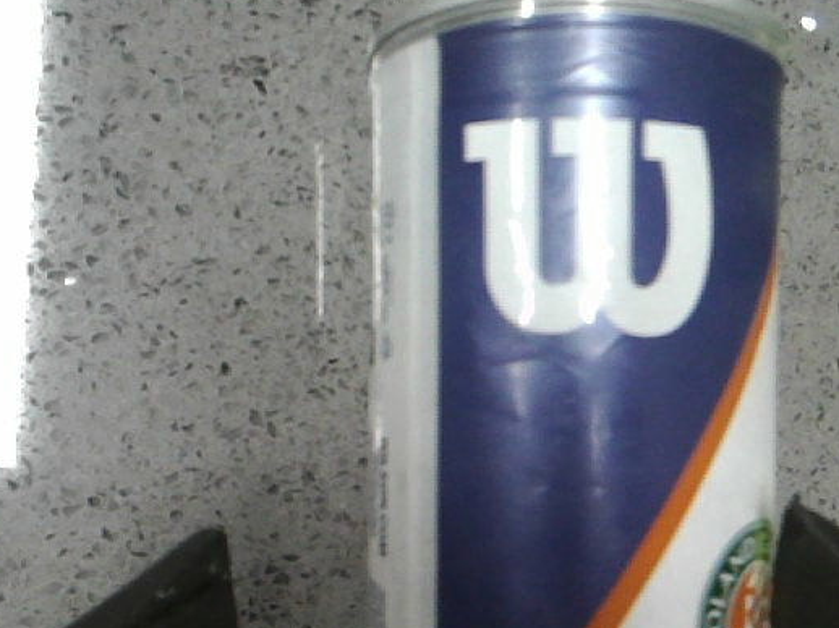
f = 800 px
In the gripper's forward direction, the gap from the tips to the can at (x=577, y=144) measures 1 centimetre.
